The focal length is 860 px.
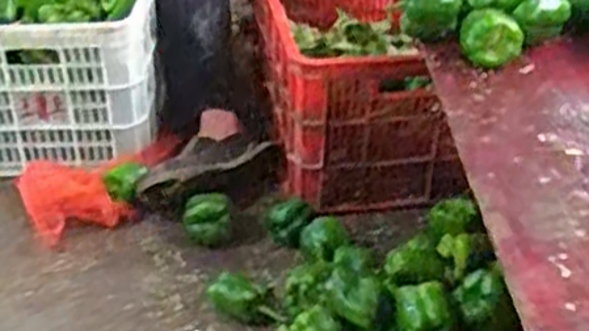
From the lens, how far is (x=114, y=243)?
1169mm

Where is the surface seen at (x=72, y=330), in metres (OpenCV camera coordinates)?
(-0.280, 0.208, 1.061)

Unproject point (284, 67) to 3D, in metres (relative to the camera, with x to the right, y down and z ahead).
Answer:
(-0.016, -0.144, 1.268)

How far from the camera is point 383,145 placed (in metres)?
1.224

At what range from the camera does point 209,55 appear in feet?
4.388

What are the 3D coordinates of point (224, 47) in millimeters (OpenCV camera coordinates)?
(-109, -184, 1343)

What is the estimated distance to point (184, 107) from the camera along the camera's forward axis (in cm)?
130.9

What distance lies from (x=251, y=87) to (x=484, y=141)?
529 millimetres

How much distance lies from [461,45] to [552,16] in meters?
0.117

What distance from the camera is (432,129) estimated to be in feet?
4.021

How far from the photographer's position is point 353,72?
1170 mm

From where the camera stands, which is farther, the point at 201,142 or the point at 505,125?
the point at 201,142

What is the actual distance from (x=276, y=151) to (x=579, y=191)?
529mm

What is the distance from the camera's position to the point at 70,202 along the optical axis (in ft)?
3.846

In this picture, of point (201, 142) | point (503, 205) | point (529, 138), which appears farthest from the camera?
point (201, 142)

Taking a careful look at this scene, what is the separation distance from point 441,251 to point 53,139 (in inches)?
22.21

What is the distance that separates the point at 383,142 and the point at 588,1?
1.052 feet

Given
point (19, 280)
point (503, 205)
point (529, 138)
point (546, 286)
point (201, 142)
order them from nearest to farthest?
point (546, 286), point (503, 205), point (529, 138), point (19, 280), point (201, 142)

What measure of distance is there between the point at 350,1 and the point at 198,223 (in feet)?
1.764

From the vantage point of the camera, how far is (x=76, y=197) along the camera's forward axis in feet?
3.851

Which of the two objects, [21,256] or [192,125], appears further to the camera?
[192,125]

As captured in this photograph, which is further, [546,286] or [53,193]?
[53,193]

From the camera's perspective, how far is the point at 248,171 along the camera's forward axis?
124.4 centimetres
